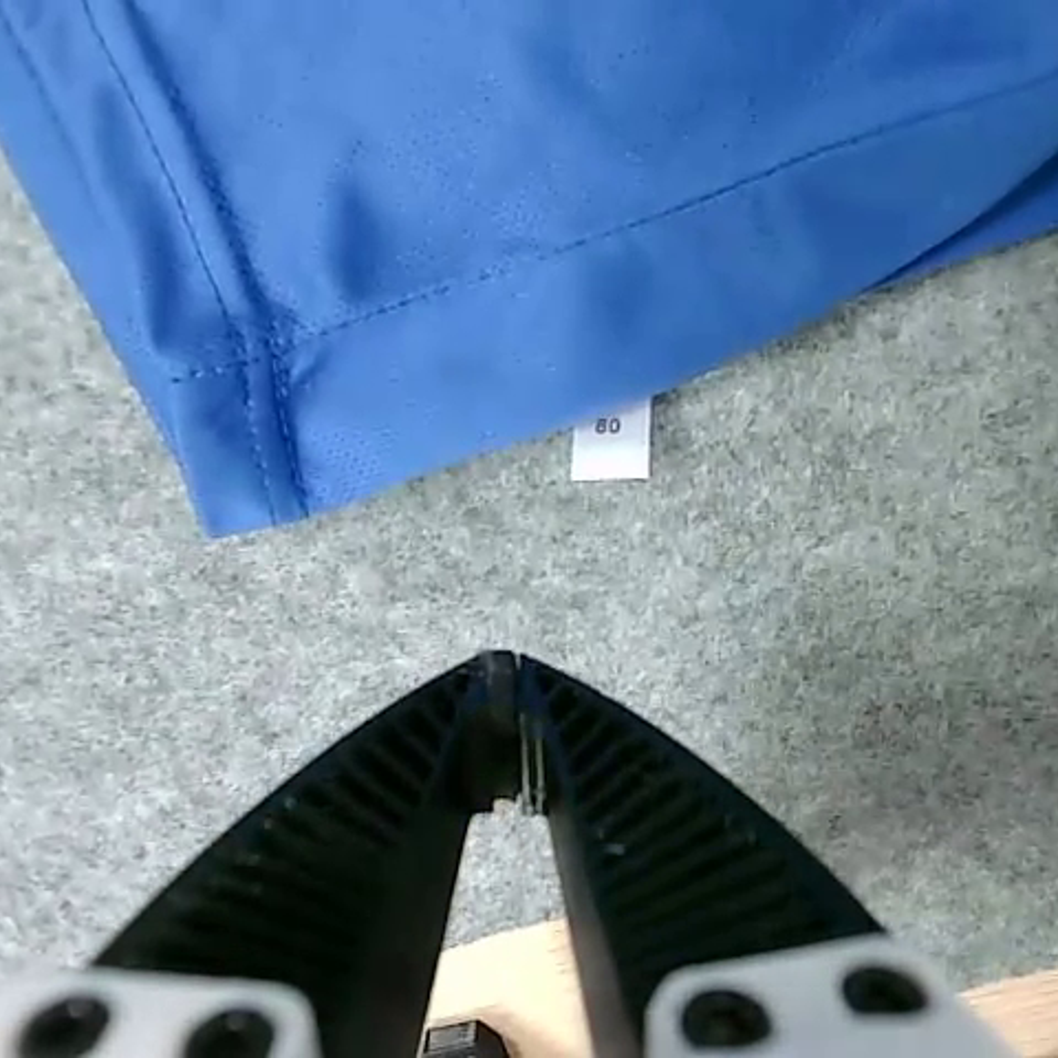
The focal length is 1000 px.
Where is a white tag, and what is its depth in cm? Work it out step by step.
Pixel: (613, 441)
Edge pixels: (571, 439), (651, 439)
Size in pixels = 651 − 571 = 80 px
True size ≈ 1.4 cm
Depth = focal length × true size / size in pixels = 1000 × 1.4 / 80 = 17.5 cm
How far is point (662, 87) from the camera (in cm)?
15.7
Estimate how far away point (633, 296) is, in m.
0.166
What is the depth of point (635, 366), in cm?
17.0
